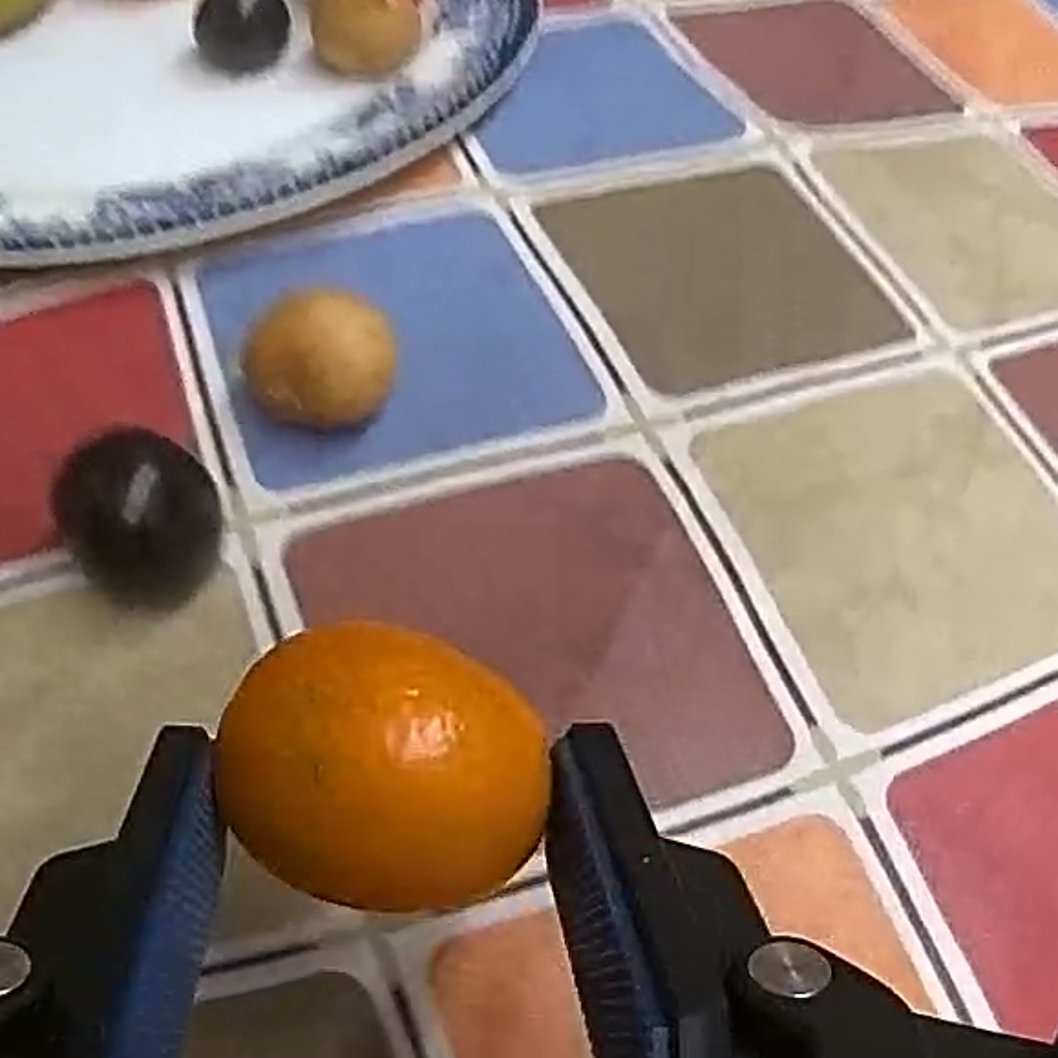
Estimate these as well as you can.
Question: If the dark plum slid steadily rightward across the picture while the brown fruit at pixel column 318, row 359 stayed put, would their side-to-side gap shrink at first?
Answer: Yes.

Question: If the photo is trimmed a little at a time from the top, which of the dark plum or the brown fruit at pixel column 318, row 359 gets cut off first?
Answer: The brown fruit.

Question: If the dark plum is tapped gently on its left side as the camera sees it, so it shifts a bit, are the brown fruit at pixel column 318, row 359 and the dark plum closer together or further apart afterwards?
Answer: Closer together.

